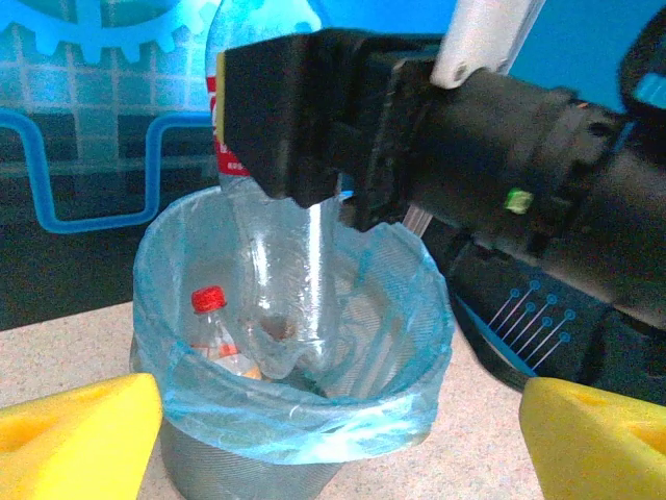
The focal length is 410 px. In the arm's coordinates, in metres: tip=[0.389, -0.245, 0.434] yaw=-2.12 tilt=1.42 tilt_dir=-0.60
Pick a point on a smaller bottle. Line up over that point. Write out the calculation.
Smaller bottle: at (211, 320)
Going straight down, the gripper lands: below the image
Error right in the image ≈ -0.058 m
Error up in the image ≈ 0.237 m
Image right, in the arm's axes = (cos(yaw), sin(yaw)) = (cos(-2.12), sin(-2.12)) = (-0.522, -0.853)
Image up, in the arm's axes = (-sin(yaw), cos(yaw)) = (0.853, -0.522)
Move = error right * image right + error up * image up = -0.058 * (-0.522, -0.853) + 0.237 * (0.853, -0.522) = (0.232, -0.074) m
New position = tip + move = (0.389, -0.245) + (0.232, -0.074) = (0.621, -0.319) m
Length of the move = sqrt(0.232^2 + (-0.074)^2) = 0.244 m
Lined up already (within 0.02 m)? 0.244 >= 0.02, so no
